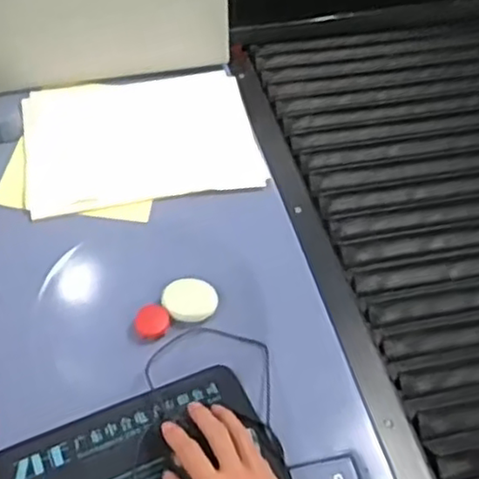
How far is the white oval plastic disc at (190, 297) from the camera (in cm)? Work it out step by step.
Opposite edges: (160, 300), (219, 300)
Actual size ≈ 6.7 cm
Size in the image = 219 - 160 = 59 px
Focal length ≈ 670 px
Distance from the camera = focal length × actual size / size in the image = 670 × 6.7 / 59 = 76.1 cm
